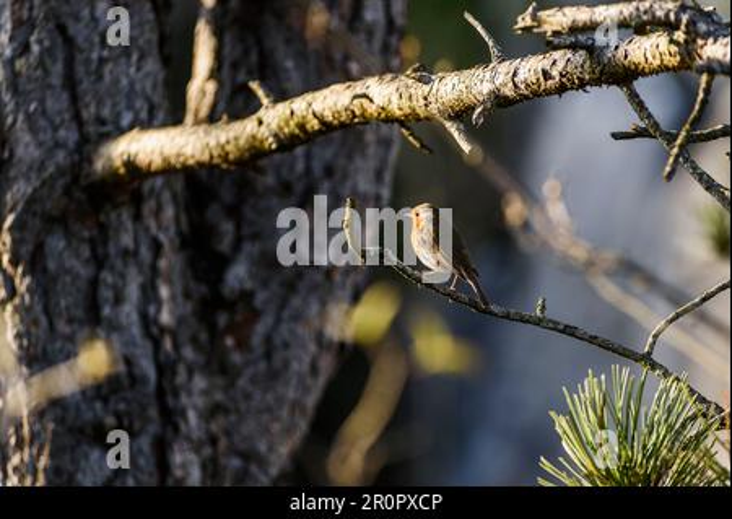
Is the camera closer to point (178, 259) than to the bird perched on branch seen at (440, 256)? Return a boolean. False
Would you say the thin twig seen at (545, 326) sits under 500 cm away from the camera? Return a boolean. True
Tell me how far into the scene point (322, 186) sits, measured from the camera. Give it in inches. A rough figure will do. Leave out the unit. 119
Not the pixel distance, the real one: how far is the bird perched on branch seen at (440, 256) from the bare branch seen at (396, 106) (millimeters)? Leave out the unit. 178
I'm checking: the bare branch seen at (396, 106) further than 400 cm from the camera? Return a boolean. False
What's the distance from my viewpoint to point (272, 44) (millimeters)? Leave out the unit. 3041
